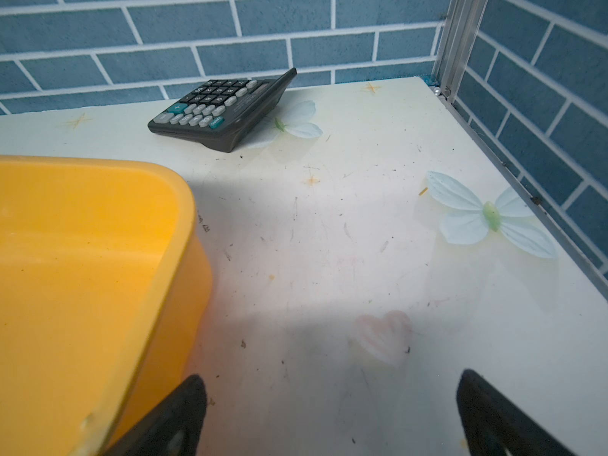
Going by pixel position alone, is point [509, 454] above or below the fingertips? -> below
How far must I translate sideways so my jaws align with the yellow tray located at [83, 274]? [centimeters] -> 17.4 centimeters to the left
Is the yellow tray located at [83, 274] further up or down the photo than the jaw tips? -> up
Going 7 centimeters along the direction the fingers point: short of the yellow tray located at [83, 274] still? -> yes
